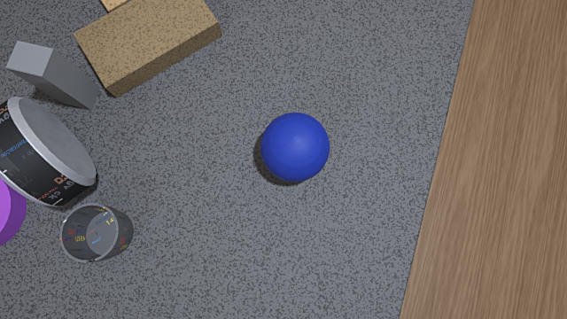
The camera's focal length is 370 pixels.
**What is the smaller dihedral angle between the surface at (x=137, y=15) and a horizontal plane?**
roughly 0°

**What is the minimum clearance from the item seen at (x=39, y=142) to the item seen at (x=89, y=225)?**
roughly 0.9cm

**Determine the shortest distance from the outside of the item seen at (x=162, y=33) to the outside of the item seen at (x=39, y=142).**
roughly 4.8cm

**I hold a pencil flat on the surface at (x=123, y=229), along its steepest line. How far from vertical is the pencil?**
roughly 2°

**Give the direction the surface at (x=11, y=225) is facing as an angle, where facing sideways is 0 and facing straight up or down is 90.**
roughly 0°

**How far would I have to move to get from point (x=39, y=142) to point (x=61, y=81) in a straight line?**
roughly 6.4cm

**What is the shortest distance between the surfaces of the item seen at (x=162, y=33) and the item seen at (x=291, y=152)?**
roughly 10.6cm

